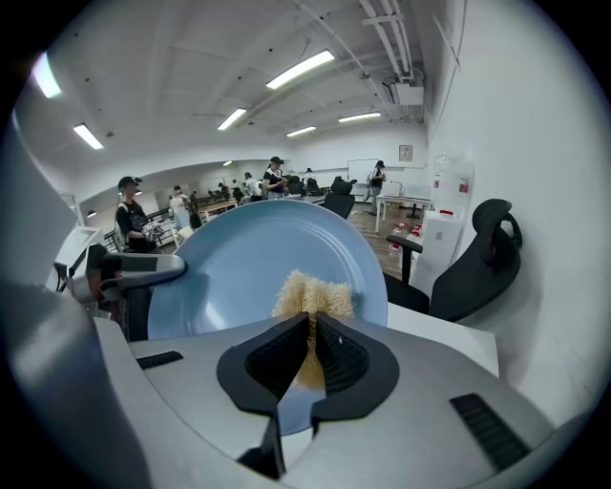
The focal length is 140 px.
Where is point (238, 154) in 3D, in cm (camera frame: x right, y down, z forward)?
(-259.3, -316.9, 424.6)

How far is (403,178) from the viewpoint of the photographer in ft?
13.712

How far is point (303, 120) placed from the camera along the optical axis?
4303 millimetres

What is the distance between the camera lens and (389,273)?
1.646m

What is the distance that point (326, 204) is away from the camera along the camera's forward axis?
154.8 centimetres

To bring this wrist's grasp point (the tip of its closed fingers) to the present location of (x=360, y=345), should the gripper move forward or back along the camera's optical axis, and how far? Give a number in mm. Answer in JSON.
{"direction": "back", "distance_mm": 51}

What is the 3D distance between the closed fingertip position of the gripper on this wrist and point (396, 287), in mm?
958

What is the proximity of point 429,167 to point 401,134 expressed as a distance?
158.8 cm

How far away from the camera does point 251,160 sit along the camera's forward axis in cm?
526.0

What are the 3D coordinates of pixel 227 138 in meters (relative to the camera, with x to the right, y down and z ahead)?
(-2.803, -3.506, 3.750)

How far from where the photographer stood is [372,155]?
14.469 feet

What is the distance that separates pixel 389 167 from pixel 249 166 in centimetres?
534.9

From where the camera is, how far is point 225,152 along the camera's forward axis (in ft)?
12.765

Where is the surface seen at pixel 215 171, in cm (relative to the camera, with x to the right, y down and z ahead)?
(-355.2, -269.0, 437.8)

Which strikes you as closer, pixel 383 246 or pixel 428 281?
pixel 428 281

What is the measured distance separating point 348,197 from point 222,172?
216.60 inches

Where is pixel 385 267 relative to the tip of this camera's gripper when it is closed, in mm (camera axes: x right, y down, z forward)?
(953, 245, 1661)

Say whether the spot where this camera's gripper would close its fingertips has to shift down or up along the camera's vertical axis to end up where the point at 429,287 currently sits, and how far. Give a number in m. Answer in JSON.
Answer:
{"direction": "down", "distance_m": 0.335}

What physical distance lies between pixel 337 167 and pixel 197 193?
17.423ft

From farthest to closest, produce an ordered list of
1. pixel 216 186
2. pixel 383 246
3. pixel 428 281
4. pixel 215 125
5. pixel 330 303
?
pixel 216 186, pixel 215 125, pixel 383 246, pixel 428 281, pixel 330 303

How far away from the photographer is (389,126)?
3.683m

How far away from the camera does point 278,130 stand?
4807 millimetres

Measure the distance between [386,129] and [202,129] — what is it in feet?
19.057

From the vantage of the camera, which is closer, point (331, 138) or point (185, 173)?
point (185, 173)

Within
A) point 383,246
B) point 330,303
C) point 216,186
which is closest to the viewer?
point 330,303

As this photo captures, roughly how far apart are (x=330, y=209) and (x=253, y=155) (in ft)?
16.466

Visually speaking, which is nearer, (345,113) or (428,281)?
(428,281)
